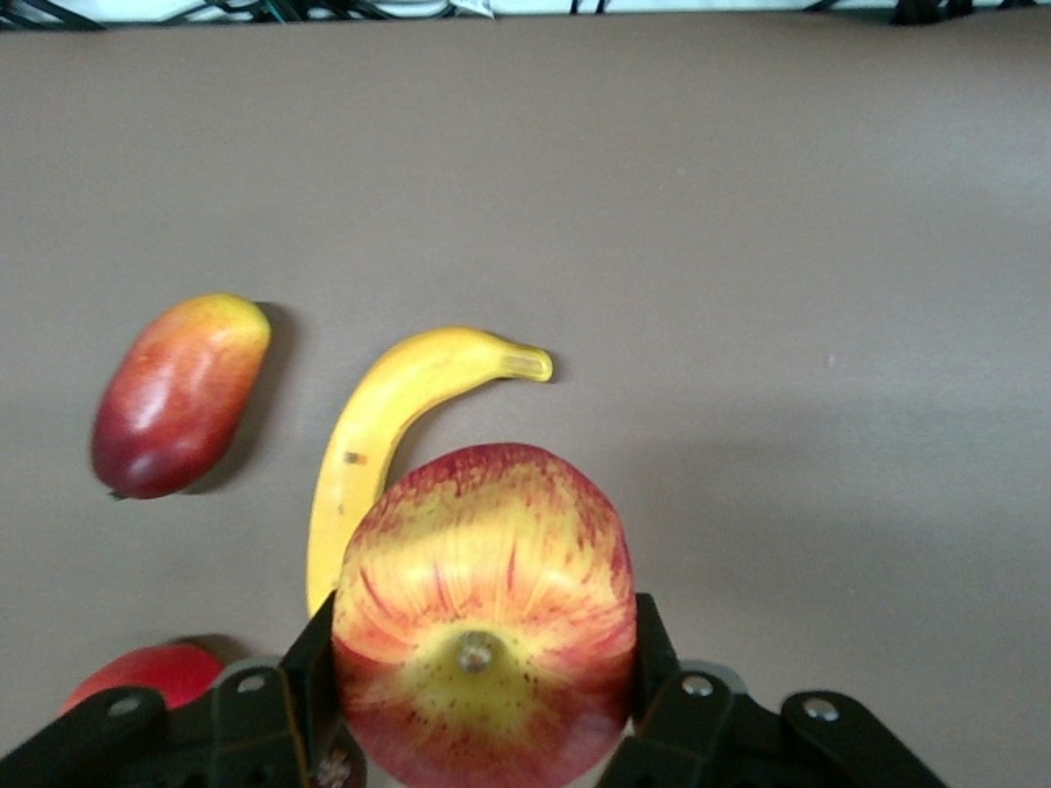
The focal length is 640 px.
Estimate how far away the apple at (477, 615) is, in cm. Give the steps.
Real span: about 5.9 cm
Edge pixels: (334, 615), (634, 615)
Span in pixels = 634 - 334 = 300 px
Distance = focal length * real span / span in pixels = 640 * 5.9 / 300 = 12.6 cm
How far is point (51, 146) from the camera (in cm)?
37.6
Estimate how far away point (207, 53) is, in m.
0.370
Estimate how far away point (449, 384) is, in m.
0.320
